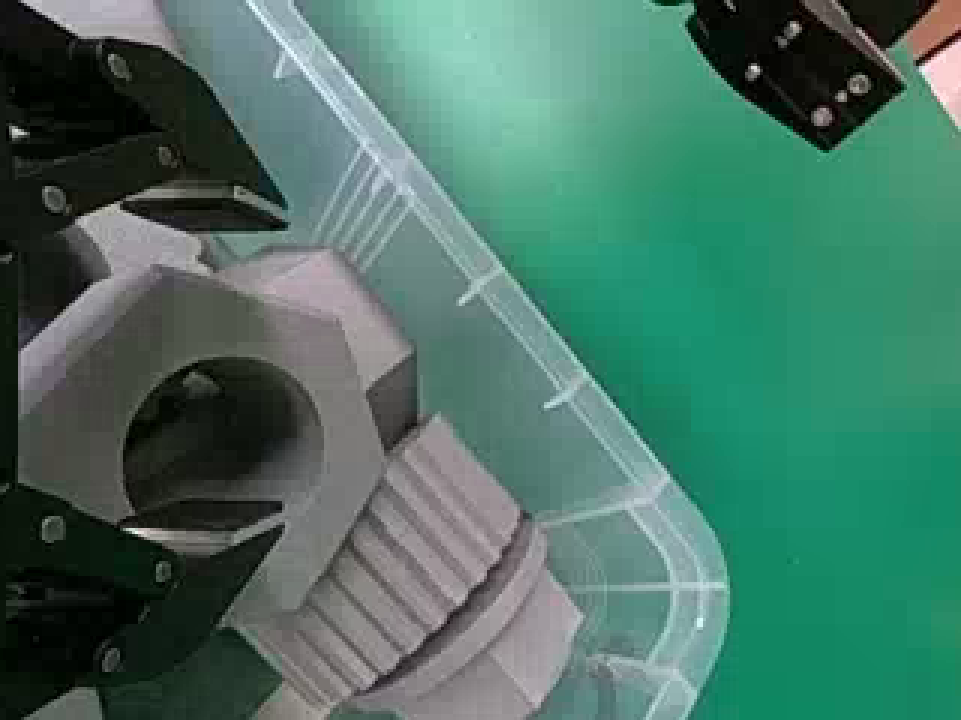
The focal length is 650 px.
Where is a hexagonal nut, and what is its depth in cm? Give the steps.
Location: (313, 277)
Endpoints: (267, 250), (415, 403)
Size in the image = sqrt((415 - 267)**2 + (403 - 250)**2) = 213 px
Actual size ~ 8.3 cm
Depth = focal length * actual size / size in the image = 650 * 8.3 / 213 = 25.3 cm
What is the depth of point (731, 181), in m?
0.563
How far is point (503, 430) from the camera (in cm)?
26.4
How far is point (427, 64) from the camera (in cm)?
43.2
